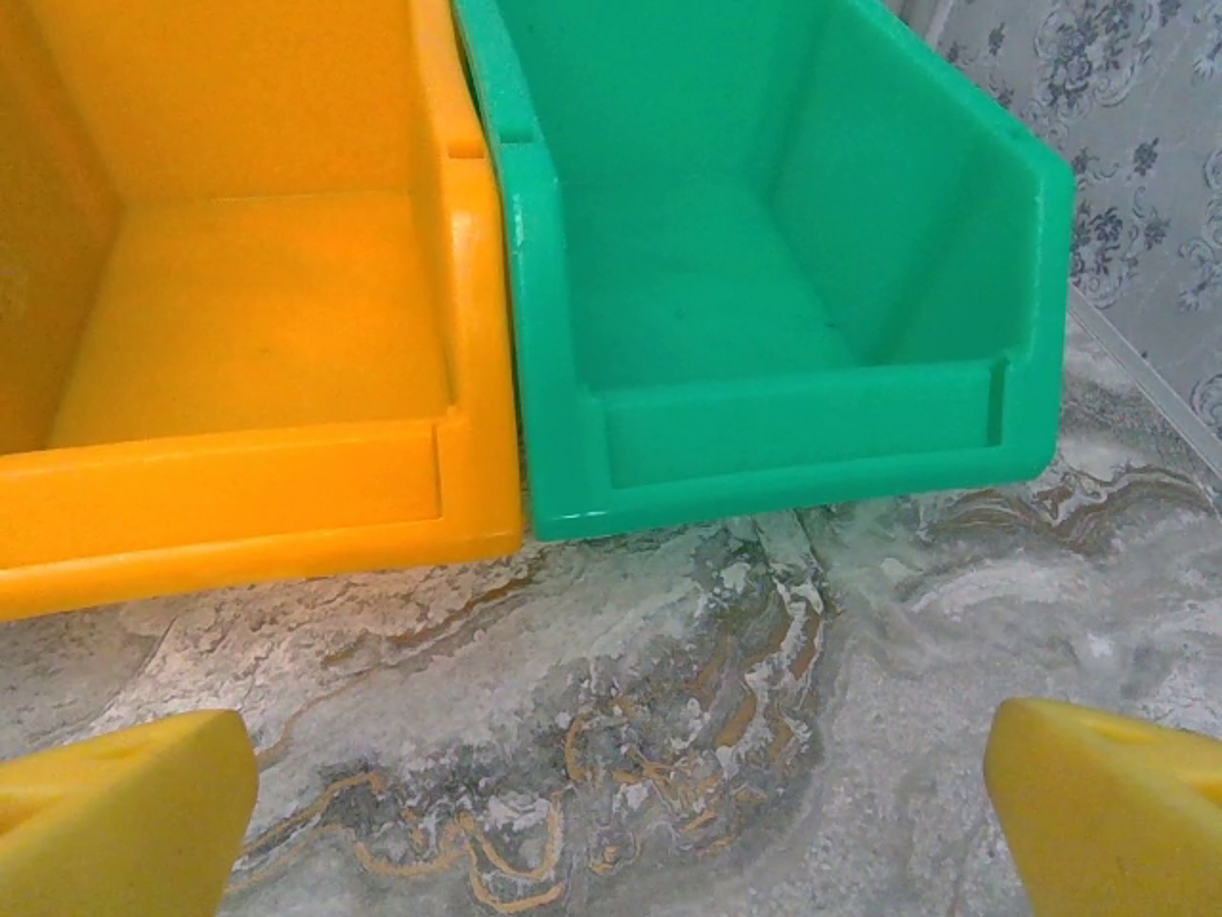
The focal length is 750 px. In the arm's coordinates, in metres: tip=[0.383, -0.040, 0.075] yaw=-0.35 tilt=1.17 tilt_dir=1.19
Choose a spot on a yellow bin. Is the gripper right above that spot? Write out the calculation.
Yellow bin: at (256, 383)
Spot straight below the gripper: (599, 862)
Gap right in the image ≈ -0.094 m
Gap up in the image ≈ 0.116 m
Image right, in the arm's axes = (cos(yaw), sin(yaw)) = (cos(-0.35), sin(-0.35)) = (0.939, -0.343)
Image up, in the arm's axes = (-sin(yaw), cos(yaw)) = (0.343, 0.939)
Move = gap right × image right + gap up × image up = -0.094 × (0.939, -0.343) + 0.116 × (0.343, 0.939) = (-0.048, 0.141) m
Goal = tip + move = (0.383, -0.040) + (-0.048, 0.141) = (0.335, 0.101) m
Length of the move = √((-0.048)² + 0.141²) = 0.149 m
Lined up (within 0.02 m)? 0.149 ≥ 0.02, so no
